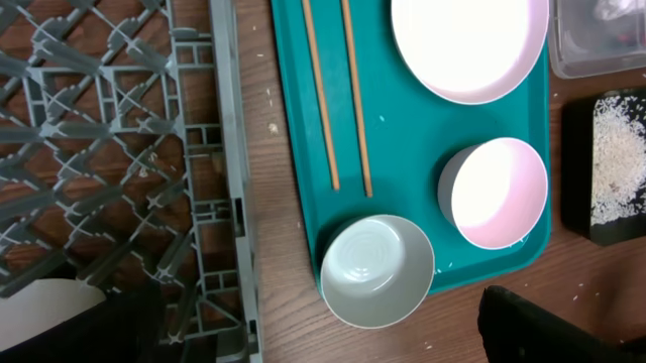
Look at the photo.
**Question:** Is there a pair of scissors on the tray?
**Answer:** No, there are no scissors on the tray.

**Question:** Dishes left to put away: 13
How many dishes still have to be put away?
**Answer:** There are 13 dishes left to put away.

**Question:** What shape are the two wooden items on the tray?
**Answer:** Long, thin and straight

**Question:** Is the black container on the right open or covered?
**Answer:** The black container is open at the top.

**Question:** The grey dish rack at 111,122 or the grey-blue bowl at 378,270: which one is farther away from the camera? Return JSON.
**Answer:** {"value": "grey-blue bowl"}

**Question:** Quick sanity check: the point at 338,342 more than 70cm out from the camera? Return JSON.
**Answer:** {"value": false}

